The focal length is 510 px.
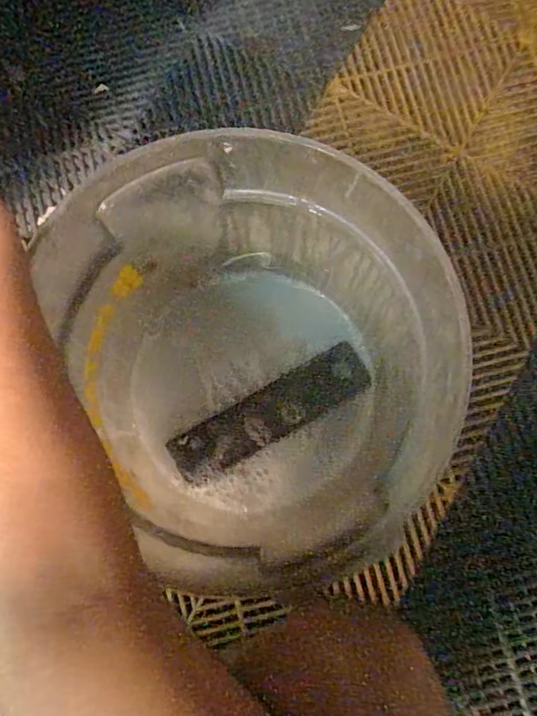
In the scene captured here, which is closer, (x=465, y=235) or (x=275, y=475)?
(x=275, y=475)

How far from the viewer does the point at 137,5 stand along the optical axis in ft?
2.254

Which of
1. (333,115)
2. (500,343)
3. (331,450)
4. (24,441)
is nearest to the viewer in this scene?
(24,441)

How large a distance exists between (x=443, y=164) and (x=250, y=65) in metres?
0.290

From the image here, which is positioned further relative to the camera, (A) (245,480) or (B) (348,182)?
(A) (245,480)

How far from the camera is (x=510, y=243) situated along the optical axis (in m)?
0.585

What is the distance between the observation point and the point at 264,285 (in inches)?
23.16

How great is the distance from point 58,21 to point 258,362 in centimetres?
52.4

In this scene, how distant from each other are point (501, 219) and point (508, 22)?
257 mm

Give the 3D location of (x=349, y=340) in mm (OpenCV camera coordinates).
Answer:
(87, -18, 552)

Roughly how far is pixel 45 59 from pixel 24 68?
0.094 ft

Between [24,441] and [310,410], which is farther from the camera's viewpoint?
[310,410]

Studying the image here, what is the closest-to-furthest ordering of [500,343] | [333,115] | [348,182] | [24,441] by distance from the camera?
[24,441] → [348,182] → [500,343] → [333,115]

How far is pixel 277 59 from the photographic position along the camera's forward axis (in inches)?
27.02

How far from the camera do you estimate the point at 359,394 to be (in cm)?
53.8

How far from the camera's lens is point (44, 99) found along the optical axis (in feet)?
2.208

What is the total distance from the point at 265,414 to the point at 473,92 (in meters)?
0.483

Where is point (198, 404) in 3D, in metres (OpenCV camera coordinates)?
(-0.076, 0.051, 0.563)

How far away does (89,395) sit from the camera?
460 millimetres

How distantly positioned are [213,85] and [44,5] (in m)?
0.234

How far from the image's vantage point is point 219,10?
69.3cm

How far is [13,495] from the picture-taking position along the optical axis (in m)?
0.255

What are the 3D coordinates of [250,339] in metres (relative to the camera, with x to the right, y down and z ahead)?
(-0.020, -0.021, 0.580)
